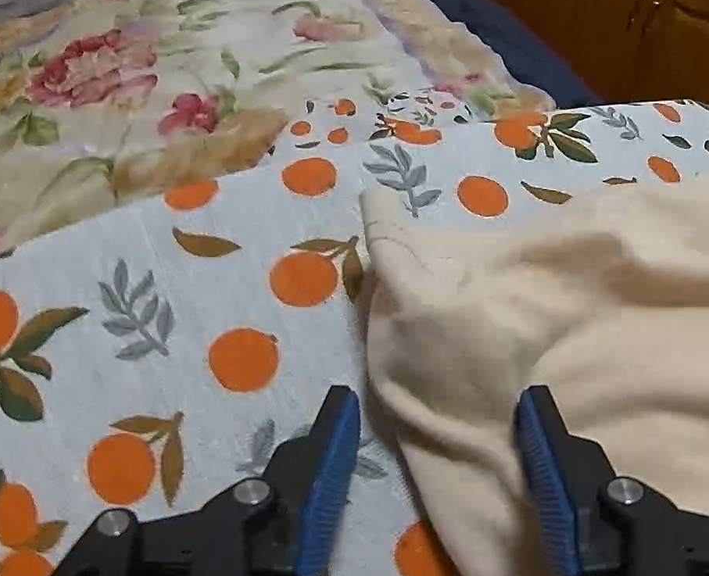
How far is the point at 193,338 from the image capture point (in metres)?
0.140

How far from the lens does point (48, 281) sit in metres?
0.145

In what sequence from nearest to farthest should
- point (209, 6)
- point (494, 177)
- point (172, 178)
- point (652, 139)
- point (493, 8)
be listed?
point (494, 177)
point (652, 139)
point (172, 178)
point (209, 6)
point (493, 8)

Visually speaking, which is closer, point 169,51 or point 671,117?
point 671,117

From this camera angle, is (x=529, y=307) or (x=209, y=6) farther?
(x=209, y=6)

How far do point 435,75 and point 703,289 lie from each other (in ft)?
2.305

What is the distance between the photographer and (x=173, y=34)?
767 millimetres

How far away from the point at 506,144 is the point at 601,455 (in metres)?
0.152

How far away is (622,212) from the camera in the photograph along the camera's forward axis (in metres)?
0.137

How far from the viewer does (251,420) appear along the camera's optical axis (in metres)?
0.128

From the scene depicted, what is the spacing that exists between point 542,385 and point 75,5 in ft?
3.965

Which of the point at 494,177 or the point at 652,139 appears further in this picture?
the point at 652,139

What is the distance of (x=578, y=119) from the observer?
0.716ft

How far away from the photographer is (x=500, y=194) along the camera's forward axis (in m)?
0.182

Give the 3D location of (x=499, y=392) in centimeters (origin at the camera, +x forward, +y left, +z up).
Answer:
(11.4, -3.5, -2.6)

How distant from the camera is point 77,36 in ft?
2.495

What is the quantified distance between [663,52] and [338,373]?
1359 mm

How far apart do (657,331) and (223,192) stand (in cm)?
15.4

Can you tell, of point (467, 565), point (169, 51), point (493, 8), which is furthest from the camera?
point (493, 8)

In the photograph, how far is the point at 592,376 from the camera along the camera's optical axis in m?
0.118

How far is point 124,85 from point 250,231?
68.3 centimetres

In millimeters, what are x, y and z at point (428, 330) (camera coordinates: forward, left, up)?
(118, -18, -10)

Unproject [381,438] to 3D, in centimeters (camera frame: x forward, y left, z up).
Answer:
(12.8, -0.7, -4.1)
